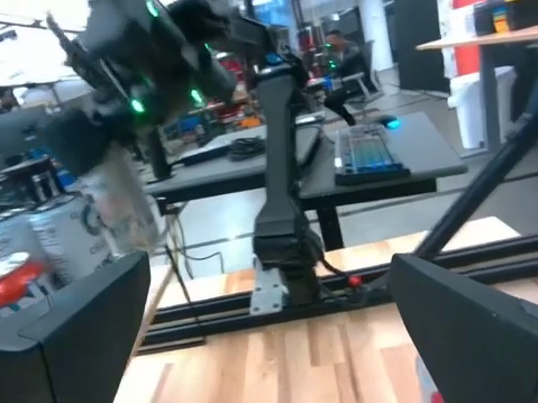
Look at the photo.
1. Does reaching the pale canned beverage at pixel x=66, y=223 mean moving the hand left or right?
Left, I think.
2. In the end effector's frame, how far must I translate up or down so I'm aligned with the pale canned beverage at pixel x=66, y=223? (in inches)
The gripper should go 3.1 in down.
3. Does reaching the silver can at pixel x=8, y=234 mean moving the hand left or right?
Left, I think.
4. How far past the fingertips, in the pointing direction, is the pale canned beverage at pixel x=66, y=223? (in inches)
8.5 in or so.
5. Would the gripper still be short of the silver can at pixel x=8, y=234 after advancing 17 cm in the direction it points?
Yes.
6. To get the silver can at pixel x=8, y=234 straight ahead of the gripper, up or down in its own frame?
The gripper should go down.
